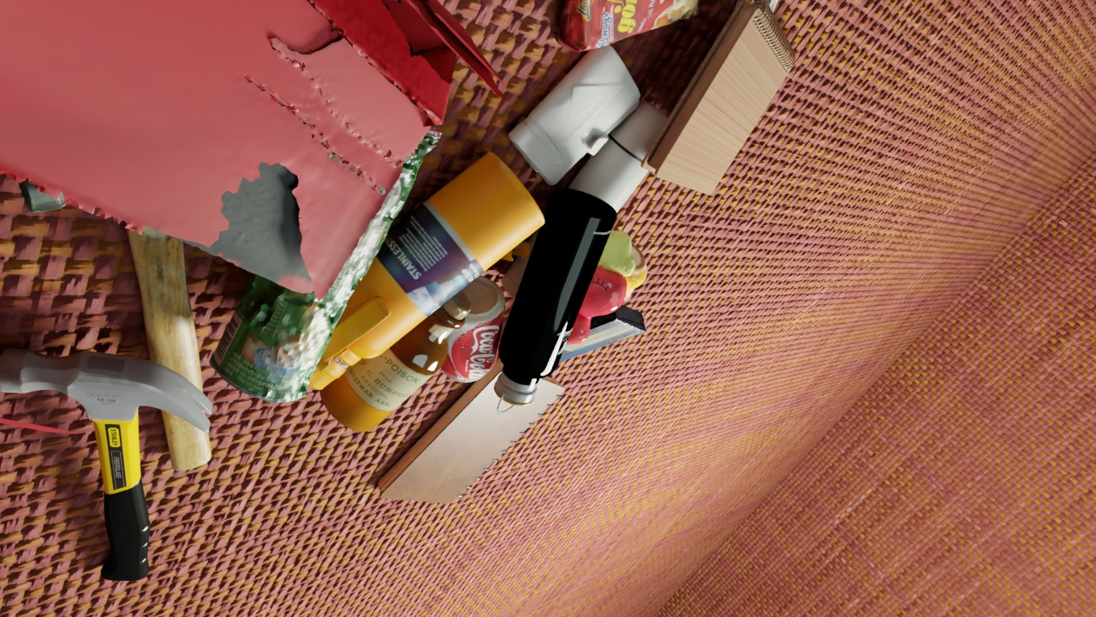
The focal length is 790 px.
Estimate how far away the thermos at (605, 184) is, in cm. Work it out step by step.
Edge pixels: (662, 113), (512, 294)
Real size across the line of sight: about 22.6 cm
Apparent size = sqrt((662 - 512)^2 + (294 - 113)^2) = 235 px
Distance = focal length * real size / apparent size = 790 * 22.6 / 235 = 76.0 cm
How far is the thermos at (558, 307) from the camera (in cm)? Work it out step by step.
Edge pixels: (590, 194), (507, 402)
Real size across the line of sight: about 21.2 cm
Apparent size = sqrt((590 - 507)^2 + (402 - 194)^2) = 224 px
Distance = focal length * real size / apparent size = 790 * 21.2 / 224 = 74.8 cm
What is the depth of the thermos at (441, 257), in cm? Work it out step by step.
Edge pixels: (309, 382), (536, 202)
Real size across the line of sight: about 23.5 cm
Apparent size = sqrt((536 - 309)^2 + (382 - 202)^2) = 290 px
Distance = focal length * real size / apparent size = 790 * 23.5 / 290 = 64.0 cm
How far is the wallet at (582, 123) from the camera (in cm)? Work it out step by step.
Edge pixels: (625, 66), (529, 165)
Real size across the line of sight: about 11.9 cm
Apparent size = sqrt((625 - 529)^2 + (165 - 66)^2) = 138 px
Distance = focal length * real size / apparent size = 790 * 11.9 / 138 = 68.1 cm
